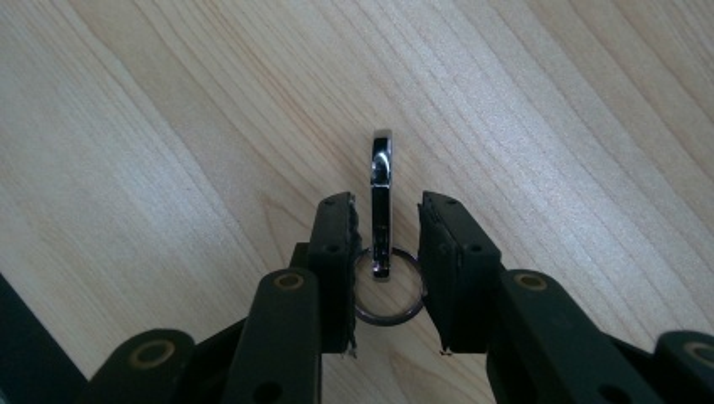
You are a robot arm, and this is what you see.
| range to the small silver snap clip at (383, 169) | 97 millimeters |
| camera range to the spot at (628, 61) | 119 millimeters |
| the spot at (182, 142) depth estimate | 132 millimeters |
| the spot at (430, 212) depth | 90 millimeters |
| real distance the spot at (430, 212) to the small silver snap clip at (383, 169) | 18 millimeters |
